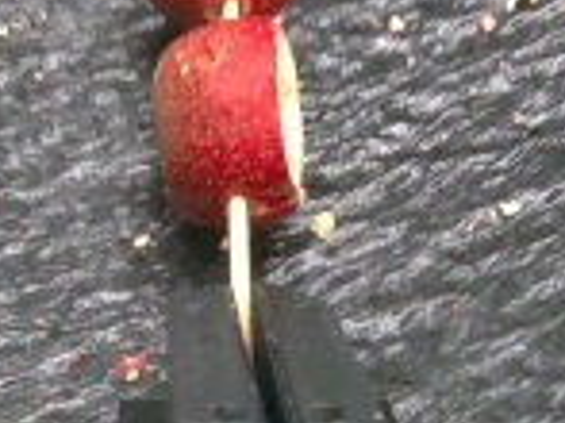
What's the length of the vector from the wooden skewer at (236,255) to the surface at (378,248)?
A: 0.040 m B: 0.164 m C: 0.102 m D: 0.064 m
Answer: A
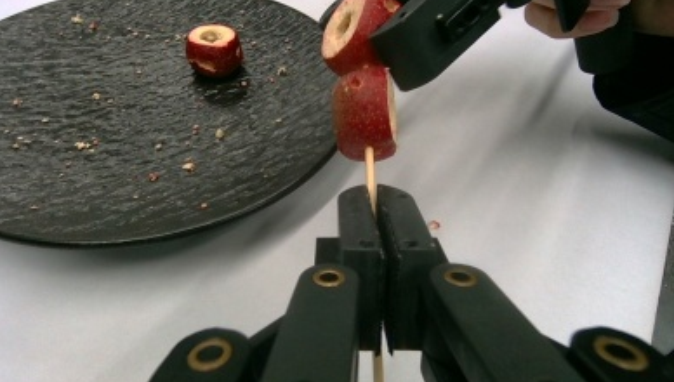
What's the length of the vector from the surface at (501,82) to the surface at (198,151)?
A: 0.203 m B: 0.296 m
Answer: A
